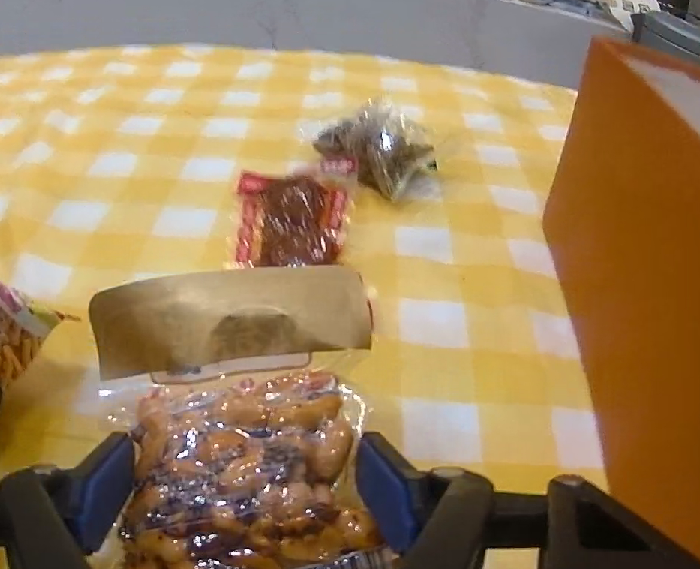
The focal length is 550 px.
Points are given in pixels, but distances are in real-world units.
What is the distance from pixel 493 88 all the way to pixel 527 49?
3.550 ft

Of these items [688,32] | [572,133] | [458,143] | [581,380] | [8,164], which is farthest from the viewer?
[688,32]

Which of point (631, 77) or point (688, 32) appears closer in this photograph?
point (631, 77)

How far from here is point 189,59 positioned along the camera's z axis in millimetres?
477

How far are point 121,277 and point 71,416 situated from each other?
0.270 ft

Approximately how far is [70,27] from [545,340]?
1636 mm

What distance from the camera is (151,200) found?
303 millimetres

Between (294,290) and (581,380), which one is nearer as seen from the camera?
(294,290)

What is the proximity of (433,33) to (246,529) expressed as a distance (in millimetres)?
1490

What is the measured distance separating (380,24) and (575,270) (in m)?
1.313

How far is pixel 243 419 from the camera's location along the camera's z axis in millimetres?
134

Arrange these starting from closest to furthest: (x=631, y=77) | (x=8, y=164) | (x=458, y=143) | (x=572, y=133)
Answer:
(x=631, y=77)
(x=572, y=133)
(x=8, y=164)
(x=458, y=143)

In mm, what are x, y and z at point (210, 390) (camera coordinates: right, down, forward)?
(-36, 28, 143)

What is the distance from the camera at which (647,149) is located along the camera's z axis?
0.646ft

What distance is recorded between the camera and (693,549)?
13.3 centimetres

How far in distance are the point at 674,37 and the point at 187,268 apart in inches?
54.67

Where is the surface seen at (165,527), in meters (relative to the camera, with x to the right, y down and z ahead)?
(-0.040, 0.055, 0.114)

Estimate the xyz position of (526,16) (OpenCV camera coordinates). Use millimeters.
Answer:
(492, -699, 1328)

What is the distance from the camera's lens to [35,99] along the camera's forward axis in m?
0.408

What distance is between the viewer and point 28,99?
407mm

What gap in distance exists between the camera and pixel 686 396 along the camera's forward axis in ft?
0.517

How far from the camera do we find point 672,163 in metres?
0.177

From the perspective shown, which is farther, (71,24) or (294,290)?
(71,24)
